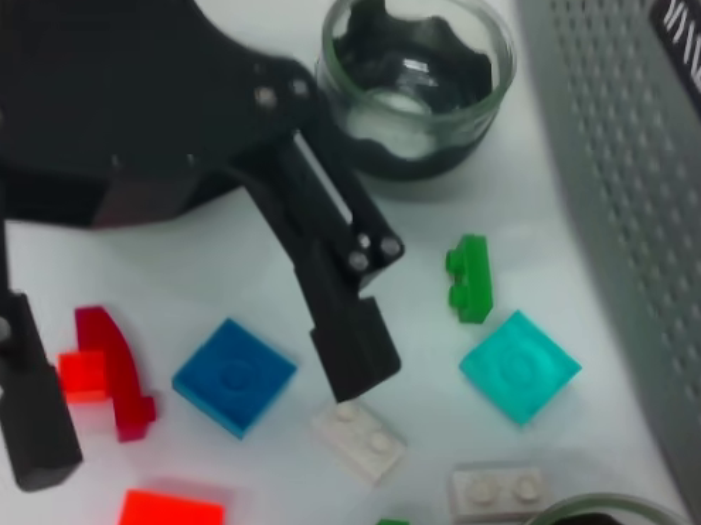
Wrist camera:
From the image, the width of the blue block at pixel (234, 375) is estimated at 3.2 cm.
From the image, the width of the white block at pixel (357, 440) is estimated at 2.0 cm.
In the real world, the longest dimension of the white block at pixel (357, 440) is about 3.1 cm.
The distance from the camera to the blue block at pixel (234, 375) is 30.0 cm.
